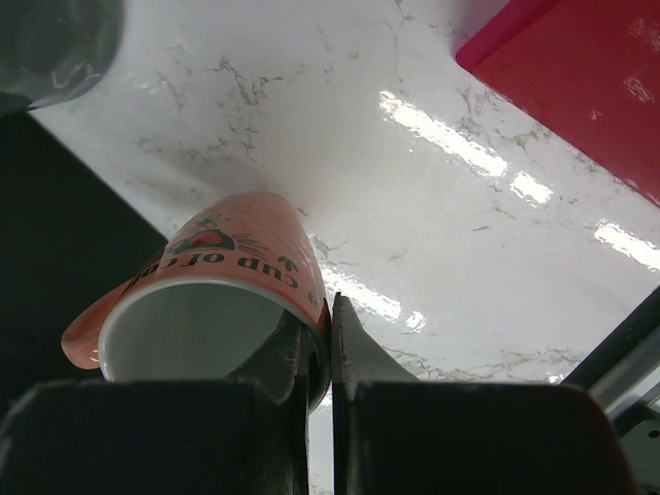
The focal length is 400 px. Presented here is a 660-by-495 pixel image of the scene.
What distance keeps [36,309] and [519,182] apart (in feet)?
0.912

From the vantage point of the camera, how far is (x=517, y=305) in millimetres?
226

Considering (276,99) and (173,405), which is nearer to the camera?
(173,405)

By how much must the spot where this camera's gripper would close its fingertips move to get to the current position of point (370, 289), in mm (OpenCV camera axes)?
(25, 2, 75)

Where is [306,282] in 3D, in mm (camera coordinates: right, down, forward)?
(-7, 11, 127)

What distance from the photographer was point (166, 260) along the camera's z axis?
0.119 metres

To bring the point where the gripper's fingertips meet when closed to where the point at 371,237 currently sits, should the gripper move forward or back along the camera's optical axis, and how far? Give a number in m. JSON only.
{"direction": "forward", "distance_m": 0.063}

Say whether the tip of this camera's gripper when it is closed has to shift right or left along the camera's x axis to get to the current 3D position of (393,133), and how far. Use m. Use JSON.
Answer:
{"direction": "right", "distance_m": 0.033}

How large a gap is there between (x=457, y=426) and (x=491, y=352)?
0.230 m

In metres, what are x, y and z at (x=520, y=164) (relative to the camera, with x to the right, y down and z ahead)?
(0.093, -0.041, 0.194)

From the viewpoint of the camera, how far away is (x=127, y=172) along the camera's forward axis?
0.662 ft

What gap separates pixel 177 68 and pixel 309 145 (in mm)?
69

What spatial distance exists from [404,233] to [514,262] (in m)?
0.062

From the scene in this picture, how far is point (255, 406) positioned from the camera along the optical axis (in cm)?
4.2

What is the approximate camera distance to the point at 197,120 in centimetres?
19.0

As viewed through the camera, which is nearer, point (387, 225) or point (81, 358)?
point (81, 358)

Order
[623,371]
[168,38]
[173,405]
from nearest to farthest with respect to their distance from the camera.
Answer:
[173,405]
[168,38]
[623,371]

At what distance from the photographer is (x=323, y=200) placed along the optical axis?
0.204 meters

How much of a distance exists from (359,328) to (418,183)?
0.111m

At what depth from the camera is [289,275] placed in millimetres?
120

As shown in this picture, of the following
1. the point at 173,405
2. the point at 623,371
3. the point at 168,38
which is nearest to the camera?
the point at 173,405

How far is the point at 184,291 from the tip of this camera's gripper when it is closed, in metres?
0.054

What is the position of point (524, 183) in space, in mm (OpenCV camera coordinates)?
(97, -32, 198)

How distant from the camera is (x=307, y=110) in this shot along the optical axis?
0.187 m

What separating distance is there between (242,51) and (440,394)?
0.182 m

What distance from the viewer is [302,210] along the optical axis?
0.678 feet

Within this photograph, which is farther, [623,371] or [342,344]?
[623,371]
